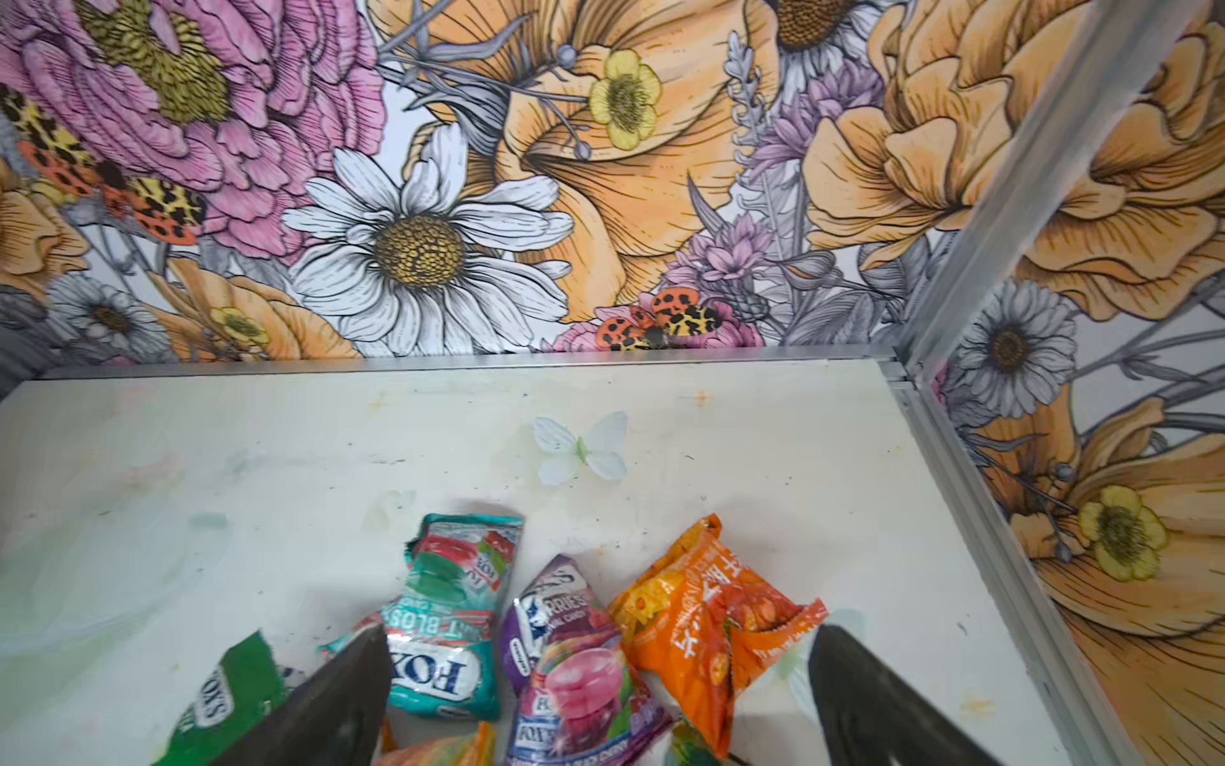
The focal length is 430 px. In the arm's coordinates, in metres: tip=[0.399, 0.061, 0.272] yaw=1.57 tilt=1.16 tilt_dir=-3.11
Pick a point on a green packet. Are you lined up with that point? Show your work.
Green packet: pixel (226, 690)
Spot straight below the gripper: (627, 736)
Gap right in the picture ≈ -0.242 m
Gap up in the picture ≈ 0.023 m
Picture right, in the arm's axes = (cos(yaw), sin(yaw)) = (cos(1.57), sin(1.57)) = (0.001, 1.000)
Picture up, in the arm's axes = (-sin(yaw), cos(yaw)) = (-1.000, 0.001)
Move = gap right × picture right + gap up × picture up = -0.242 × (0.001, 1.000) + 0.023 × (-1.000, 0.001) = (-0.023, -0.242) m
New position = tip + move = (0.399, 0.061) + (-0.023, -0.242) = (0.376, -0.181) m
Distance to move = √((-0.023)² + (-0.242)²) = 0.243 m
Lined up (within 0.02 m)? 0.243 ≥ 0.02, so no
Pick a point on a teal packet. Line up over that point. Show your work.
Teal packet: pixel (458, 617)
Spot straight below the gripper: (627, 736)
Gap right in the picture ≈ -0.115 m
Gap up in the picture ≈ 0.065 m
Picture right, in the arm's axes = (cos(yaw), sin(yaw)) = (cos(1.57), sin(1.57)) = (0.001, 1.000)
Picture up, in the arm's axes = (-sin(yaw), cos(yaw)) = (-1.000, 0.001)
Move = gap right × picture right + gap up × picture up = -0.115 × (0.001, 1.000) + 0.065 × (-1.000, 0.001) = (-0.065, -0.115) m
New position = tip + move = (0.399, 0.061) + (-0.065, -0.115) = (0.334, -0.054) m
Distance to move = √((-0.065)² + (-0.115)²) = 0.132 m
Lined up before the move (within 0.02 m)? 0.132 ≥ 0.02, so no
